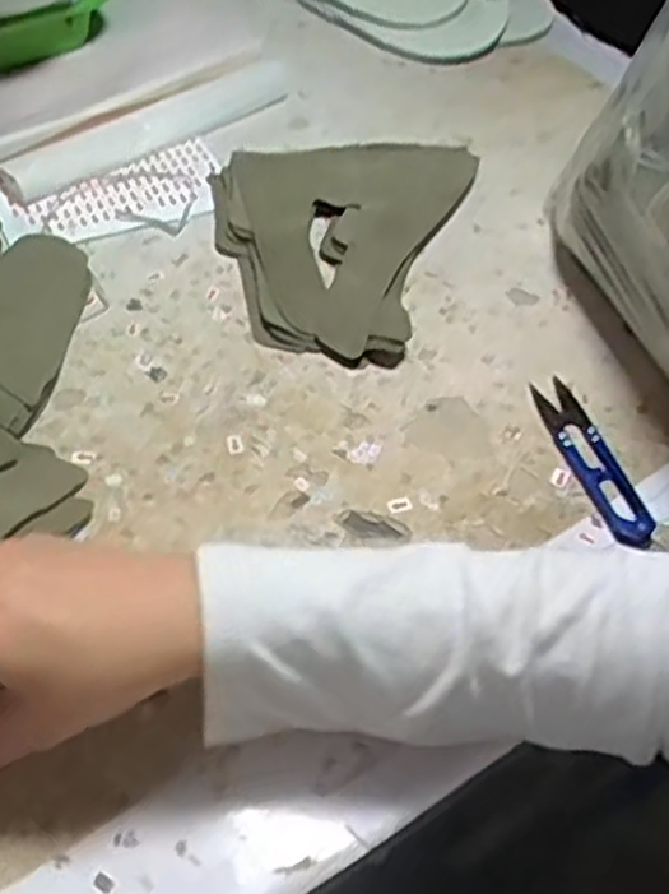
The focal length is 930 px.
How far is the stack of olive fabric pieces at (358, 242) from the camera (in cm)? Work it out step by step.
Opposite edges: (209, 182), (474, 182)
True size ~ 15.4 cm
Apparent size = 474 - 209 = 265 px
Distance from the camera = focal length * true size / apparent size = 930 * 15.4 / 265 = 54.0 cm
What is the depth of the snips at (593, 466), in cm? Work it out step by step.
Opposite edges: (532, 384), (634, 548)
True size ~ 9.4 cm
Apparent size = sqrt((634 - 532)**2 + (548 - 384)**2) = 193 px
Distance from the camera = focal length * true size / apparent size = 930 * 9.4 / 193 = 45.3 cm
